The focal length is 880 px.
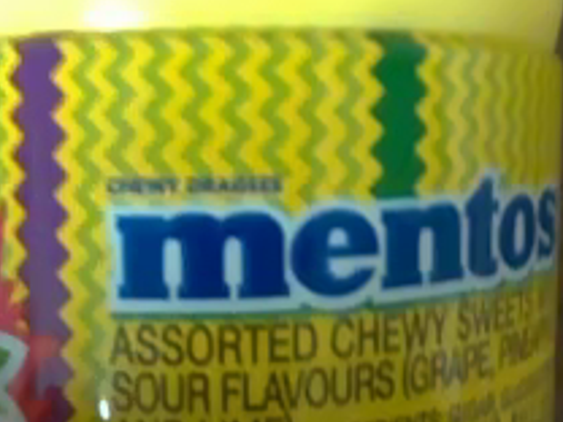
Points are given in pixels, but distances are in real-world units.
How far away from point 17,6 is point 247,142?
17 mm

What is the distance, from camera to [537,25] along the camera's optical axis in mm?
65

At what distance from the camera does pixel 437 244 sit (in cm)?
5.6

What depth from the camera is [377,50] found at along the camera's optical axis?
54 millimetres

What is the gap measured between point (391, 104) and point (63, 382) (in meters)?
0.026

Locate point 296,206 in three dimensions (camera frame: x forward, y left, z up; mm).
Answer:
(53, -1, 0)

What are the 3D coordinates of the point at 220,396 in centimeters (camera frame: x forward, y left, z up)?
(5.3, 0.4, -1.1)

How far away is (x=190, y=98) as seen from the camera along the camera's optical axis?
5.2 cm

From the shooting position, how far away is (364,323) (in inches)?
2.13

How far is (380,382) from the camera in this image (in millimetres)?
55

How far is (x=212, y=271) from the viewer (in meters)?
0.052

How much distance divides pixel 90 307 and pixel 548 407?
37mm

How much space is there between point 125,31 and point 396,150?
0.018 metres

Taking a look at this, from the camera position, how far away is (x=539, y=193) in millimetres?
64

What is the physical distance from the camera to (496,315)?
6.0 cm

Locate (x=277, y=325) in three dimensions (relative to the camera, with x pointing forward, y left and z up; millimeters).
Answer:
(53, 0, -7)

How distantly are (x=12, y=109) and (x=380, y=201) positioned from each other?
0.023 m
